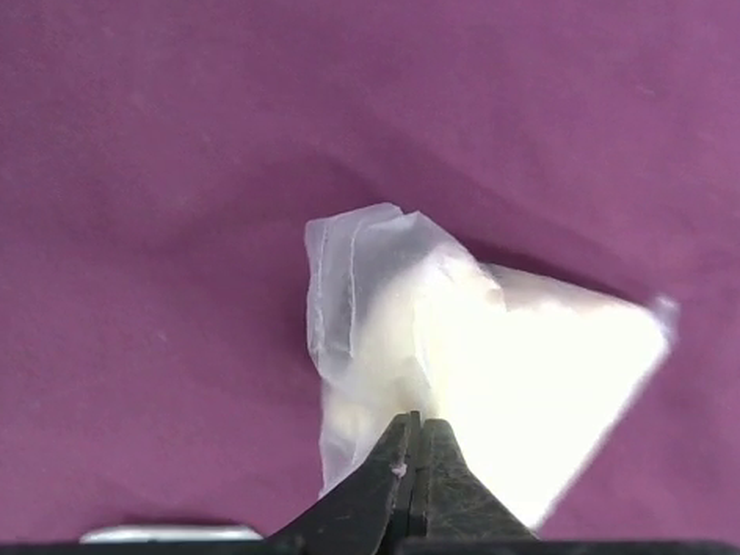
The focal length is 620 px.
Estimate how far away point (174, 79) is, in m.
0.144
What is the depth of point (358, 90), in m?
0.152
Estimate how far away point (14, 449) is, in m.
0.178
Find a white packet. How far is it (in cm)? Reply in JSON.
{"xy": [530, 362], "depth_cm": 17.4}
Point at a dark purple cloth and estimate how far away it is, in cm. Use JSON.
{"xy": [718, 140], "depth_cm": 17.5}
